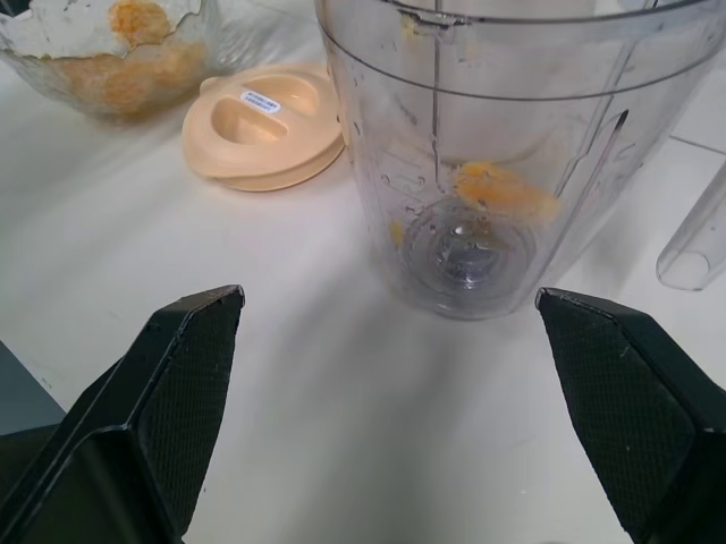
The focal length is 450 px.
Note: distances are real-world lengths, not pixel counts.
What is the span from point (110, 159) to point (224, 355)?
13.06 inches

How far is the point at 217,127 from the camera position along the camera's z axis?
0.337m

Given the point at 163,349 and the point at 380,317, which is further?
the point at 380,317

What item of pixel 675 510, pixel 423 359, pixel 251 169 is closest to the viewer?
pixel 675 510

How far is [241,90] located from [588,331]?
33.1cm

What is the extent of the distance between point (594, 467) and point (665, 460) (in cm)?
1.9

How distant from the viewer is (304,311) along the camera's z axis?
9.96 inches

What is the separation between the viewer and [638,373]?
0.068m

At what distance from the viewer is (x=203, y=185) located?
0.323m

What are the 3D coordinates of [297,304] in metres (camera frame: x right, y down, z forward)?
(-0.034, 0.018, 0.257)

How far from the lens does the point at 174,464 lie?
0.214 ft

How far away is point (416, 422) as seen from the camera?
21.0 cm

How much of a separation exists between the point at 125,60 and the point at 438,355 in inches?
12.56

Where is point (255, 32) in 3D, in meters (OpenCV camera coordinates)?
(-0.098, -0.233, 0.433)

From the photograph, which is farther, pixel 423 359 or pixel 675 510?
pixel 423 359

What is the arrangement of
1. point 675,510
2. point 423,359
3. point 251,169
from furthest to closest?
point 251,169, point 423,359, point 675,510

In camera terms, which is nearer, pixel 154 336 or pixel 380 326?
pixel 154 336

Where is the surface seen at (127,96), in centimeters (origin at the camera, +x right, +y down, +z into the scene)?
(-18.5, -14.2, 36.0)

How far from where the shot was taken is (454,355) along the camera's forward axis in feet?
0.742

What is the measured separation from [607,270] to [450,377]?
10.0 cm

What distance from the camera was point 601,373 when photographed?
0.253 feet

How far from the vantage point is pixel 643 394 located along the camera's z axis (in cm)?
6.7
